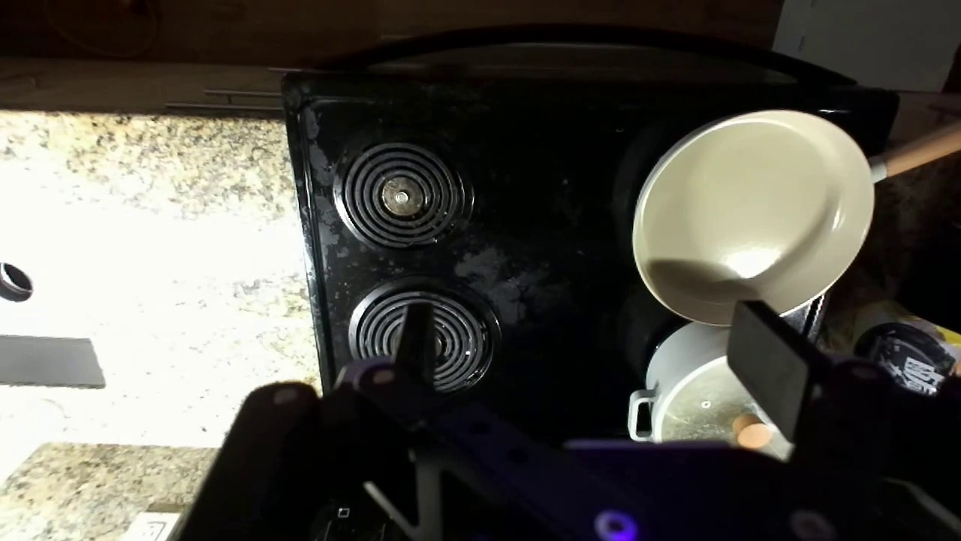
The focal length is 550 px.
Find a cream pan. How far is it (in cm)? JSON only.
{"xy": [754, 219], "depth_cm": 74.4}
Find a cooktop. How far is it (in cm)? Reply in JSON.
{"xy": [555, 219], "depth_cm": 76.6}
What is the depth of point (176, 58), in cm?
144.7
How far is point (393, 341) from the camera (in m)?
0.836
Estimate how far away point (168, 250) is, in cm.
82.1
